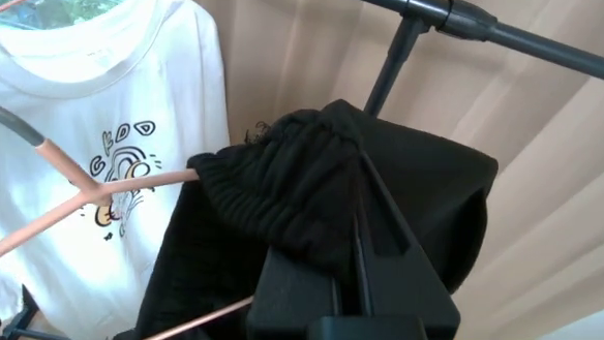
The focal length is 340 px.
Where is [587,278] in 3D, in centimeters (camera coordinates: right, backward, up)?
(82.6, -95.2, -31.4)

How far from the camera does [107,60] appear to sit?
42.6 cm

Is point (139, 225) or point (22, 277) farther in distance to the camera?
point (139, 225)

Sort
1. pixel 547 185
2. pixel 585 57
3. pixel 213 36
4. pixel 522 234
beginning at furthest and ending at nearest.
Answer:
1. pixel 522 234
2. pixel 547 185
3. pixel 213 36
4. pixel 585 57

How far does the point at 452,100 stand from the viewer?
0.601m

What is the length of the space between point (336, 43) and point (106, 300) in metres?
0.727

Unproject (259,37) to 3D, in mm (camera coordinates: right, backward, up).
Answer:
(-73, -563, 224)

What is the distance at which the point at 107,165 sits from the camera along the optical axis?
0.519 metres

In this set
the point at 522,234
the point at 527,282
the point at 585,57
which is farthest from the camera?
the point at 527,282

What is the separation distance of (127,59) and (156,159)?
22.7 cm

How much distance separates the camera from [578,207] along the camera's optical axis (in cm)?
75.4

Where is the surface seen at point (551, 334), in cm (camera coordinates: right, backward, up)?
(88.6, -117.2, -58.3)

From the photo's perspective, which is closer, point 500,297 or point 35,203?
point 35,203

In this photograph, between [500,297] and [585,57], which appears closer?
[585,57]

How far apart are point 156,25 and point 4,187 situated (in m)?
0.283

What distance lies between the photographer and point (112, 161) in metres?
0.538

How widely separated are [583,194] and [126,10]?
931 mm

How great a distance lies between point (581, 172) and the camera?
67.5cm

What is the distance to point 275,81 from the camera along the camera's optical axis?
0.664 meters

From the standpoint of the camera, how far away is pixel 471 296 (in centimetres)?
112.0

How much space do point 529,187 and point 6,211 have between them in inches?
36.11

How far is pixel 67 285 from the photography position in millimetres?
604

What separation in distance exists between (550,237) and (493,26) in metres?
0.755
